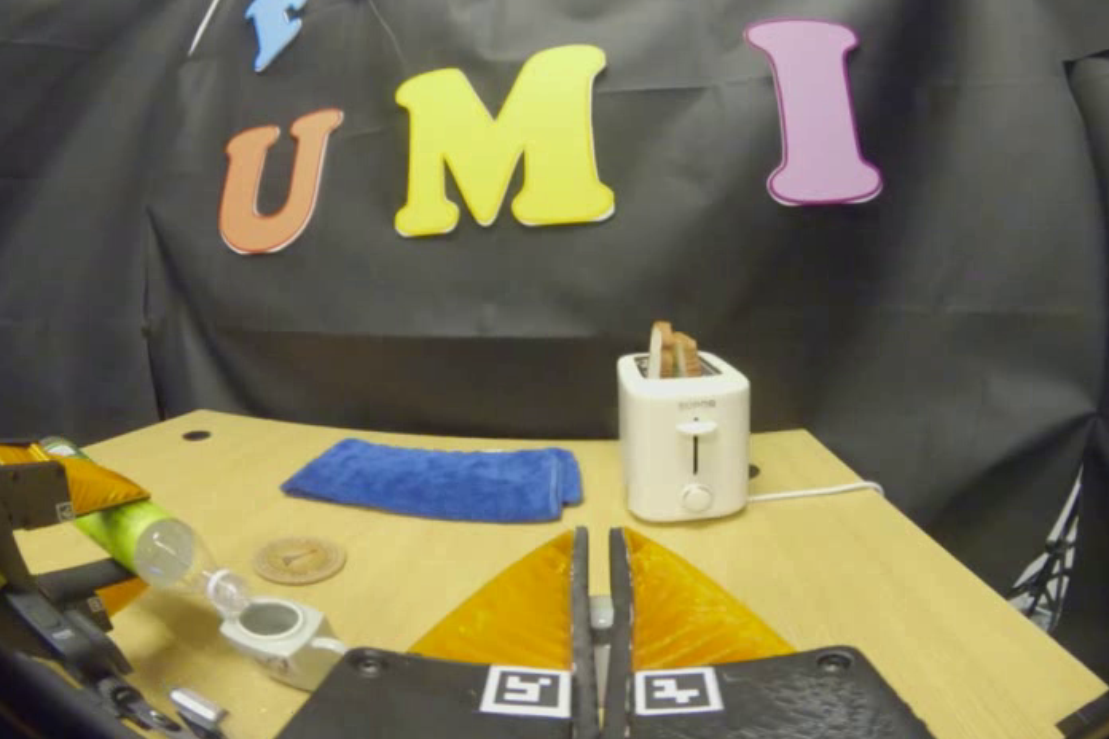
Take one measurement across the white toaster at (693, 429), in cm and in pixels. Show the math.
True span ≈ 12.6 cm
Endpoints: (619, 434), (749, 426)
Span in the image = √((749 - 619)² + (434 - 426)²) = 130 px
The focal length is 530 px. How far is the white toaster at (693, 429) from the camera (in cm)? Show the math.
Depth = focal length · true span / span in the image = 530 · 12.6 / 130 = 51.4 cm
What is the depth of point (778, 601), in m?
0.341
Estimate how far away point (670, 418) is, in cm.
47.1
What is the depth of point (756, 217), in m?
0.644
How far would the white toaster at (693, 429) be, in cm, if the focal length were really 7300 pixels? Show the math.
Depth = focal length · true span / span in the image = 7300 · 12.6 / 130 = 707.5 cm
